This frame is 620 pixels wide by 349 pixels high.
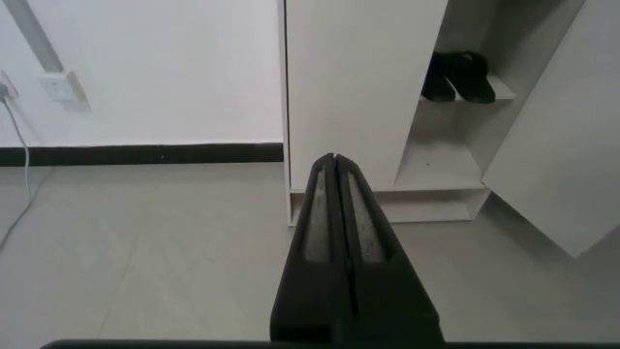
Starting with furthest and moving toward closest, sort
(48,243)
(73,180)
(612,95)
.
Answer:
(73,180), (48,243), (612,95)

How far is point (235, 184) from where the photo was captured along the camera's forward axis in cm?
105.5

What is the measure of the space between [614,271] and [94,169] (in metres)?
1.634

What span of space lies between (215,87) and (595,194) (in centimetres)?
95.2

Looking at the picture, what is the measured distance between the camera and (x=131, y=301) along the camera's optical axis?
0.787 meters

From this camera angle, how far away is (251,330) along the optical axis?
0.750m

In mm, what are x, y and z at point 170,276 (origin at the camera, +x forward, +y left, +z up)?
(834, 364, -261)

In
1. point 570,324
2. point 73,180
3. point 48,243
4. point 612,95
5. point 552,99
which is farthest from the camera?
point 73,180

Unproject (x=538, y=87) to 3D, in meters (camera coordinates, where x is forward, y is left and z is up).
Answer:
(0.667, -0.490, 0.192)

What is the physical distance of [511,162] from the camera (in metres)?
0.774

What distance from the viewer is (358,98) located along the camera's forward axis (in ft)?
2.118

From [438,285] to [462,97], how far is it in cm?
48.6

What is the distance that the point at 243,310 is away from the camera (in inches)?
30.74

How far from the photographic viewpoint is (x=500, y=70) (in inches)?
31.98

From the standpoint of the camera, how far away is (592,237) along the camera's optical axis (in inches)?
25.58

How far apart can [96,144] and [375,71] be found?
952 millimetres

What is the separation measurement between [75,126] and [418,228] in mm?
1126

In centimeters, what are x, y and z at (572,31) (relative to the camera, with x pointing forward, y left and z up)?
(58.6, -49.4, 27.4)

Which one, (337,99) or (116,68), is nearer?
(337,99)

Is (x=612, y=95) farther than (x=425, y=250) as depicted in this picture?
No

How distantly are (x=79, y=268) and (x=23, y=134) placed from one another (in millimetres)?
515

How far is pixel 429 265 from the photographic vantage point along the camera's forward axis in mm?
879

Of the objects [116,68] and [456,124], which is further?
[456,124]
